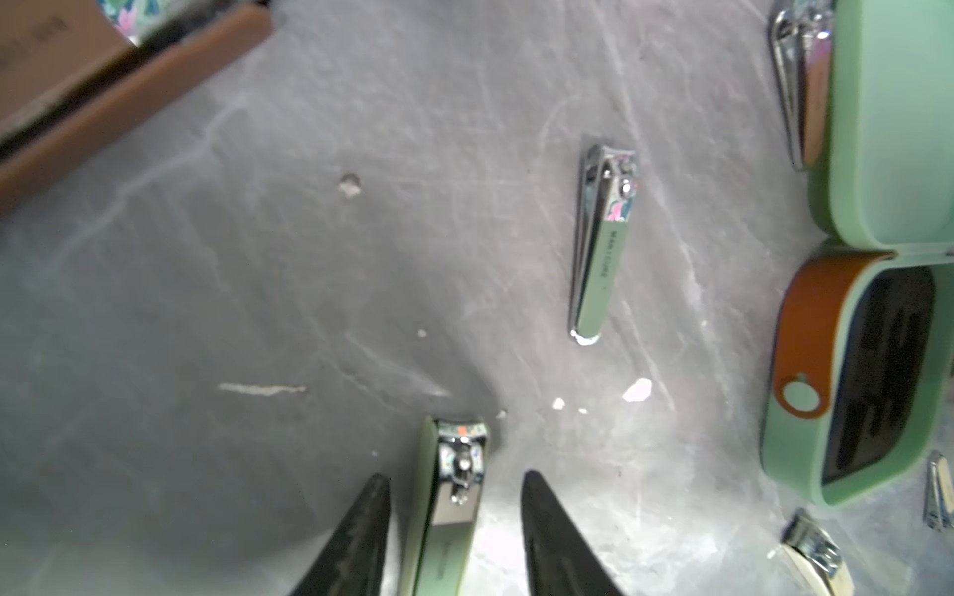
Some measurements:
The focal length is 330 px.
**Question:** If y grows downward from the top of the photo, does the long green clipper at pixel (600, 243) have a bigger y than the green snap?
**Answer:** No.

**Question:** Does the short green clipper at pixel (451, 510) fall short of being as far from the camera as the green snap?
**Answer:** Yes.

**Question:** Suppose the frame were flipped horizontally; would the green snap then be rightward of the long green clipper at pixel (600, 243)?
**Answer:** No.

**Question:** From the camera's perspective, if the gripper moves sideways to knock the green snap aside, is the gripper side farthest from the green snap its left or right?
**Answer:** Left.

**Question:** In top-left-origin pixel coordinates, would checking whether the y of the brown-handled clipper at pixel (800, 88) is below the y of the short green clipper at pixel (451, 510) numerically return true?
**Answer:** Yes.

